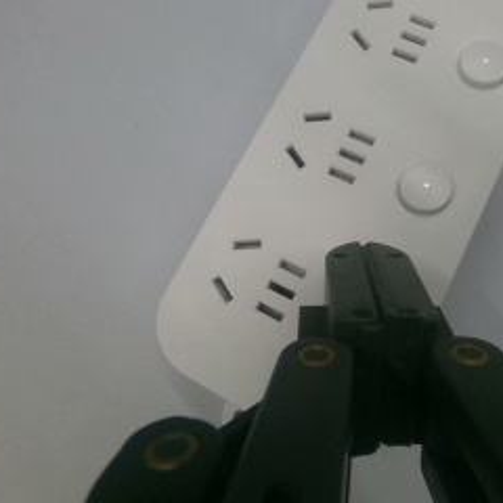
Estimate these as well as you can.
Question: If the round button at (x=426, y=189) were nudged slightly to the right in the image, would the gap between it and the sockets in the photo shrink?
Answer: no

Question: After turning this image a quarter turn clockwise, is the round button at (x=426, y=189) above or below the sockets?
Answer: below

